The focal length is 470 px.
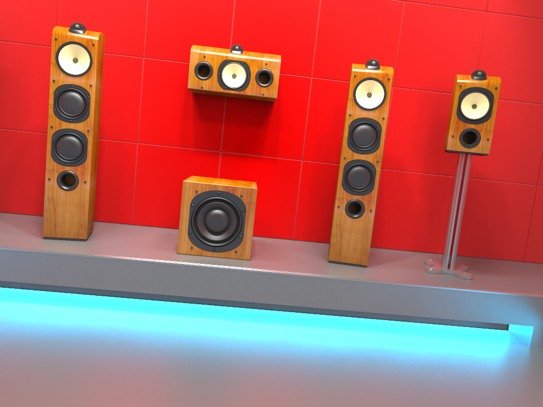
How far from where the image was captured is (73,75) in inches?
87.4

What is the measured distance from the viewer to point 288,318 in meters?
2.29

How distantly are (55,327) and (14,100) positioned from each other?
152 centimetres

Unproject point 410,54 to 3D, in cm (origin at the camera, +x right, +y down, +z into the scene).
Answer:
(84, -90, 283)

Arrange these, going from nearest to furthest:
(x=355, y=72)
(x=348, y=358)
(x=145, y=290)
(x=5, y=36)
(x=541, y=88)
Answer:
(x=348, y=358), (x=145, y=290), (x=355, y=72), (x=5, y=36), (x=541, y=88)

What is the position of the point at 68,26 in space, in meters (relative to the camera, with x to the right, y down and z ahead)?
(-1.17, -1.02, 2.71)

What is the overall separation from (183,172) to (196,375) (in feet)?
4.84

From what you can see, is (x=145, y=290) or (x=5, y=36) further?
(x=5, y=36)

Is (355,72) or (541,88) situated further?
(541,88)

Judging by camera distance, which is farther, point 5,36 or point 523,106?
point 523,106

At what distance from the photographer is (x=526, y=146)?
2938mm

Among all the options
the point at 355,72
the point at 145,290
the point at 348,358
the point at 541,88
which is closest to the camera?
the point at 348,358

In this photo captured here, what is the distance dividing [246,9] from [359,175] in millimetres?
1218

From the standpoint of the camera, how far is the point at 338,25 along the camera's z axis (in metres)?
2.79

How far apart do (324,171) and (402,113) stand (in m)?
0.60

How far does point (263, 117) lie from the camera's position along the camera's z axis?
2836 millimetres

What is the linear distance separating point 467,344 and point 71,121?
2262 mm

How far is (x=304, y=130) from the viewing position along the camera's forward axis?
9.37 ft

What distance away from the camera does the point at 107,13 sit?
2715mm

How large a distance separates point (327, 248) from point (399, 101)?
0.99 m

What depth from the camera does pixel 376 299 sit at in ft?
7.18

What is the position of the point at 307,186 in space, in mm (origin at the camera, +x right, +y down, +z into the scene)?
(224, -106, 2903)

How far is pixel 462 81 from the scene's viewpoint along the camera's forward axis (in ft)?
7.71
